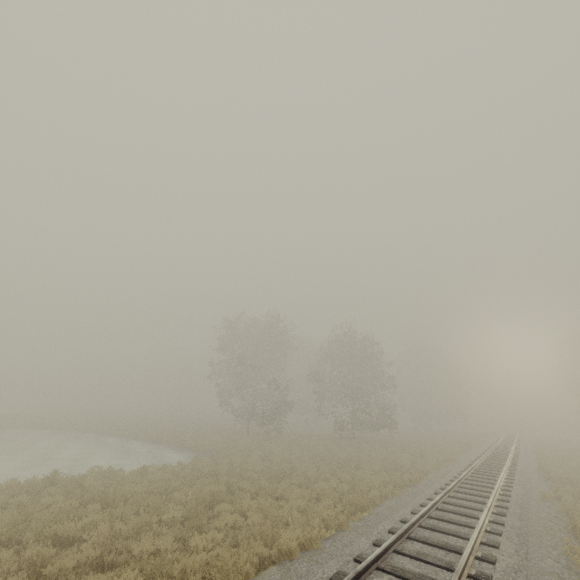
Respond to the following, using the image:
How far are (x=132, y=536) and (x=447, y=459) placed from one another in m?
21.5

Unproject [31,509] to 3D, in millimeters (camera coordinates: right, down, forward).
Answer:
(-7876, 6690, 8828)

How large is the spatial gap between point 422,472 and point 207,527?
13.6 meters

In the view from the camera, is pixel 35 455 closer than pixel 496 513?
No

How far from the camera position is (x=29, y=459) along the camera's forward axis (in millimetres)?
18516

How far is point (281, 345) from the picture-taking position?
33.7m

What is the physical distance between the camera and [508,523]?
9.29 metres

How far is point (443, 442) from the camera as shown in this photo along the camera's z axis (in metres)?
33.4

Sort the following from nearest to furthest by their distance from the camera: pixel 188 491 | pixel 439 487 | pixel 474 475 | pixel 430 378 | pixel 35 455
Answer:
pixel 188 491 < pixel 439 487 < pixel 474 475 < pixel 35 455 < pixel 430 378

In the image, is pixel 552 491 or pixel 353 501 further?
pixel 552 491

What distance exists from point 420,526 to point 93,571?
865cm

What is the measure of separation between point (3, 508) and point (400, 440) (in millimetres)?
34087

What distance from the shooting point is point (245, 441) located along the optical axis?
26.1 m

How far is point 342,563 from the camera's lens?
643cm

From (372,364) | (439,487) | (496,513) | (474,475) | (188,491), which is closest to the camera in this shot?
(496,513)

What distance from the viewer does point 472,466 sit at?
687 inches

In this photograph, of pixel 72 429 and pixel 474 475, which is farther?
pixel 72 429

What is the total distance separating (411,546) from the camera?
7.36m

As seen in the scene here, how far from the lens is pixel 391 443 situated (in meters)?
30.0

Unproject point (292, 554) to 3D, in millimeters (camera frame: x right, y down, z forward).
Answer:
(55, 6419, 7047)

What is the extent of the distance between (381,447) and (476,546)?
836 inches
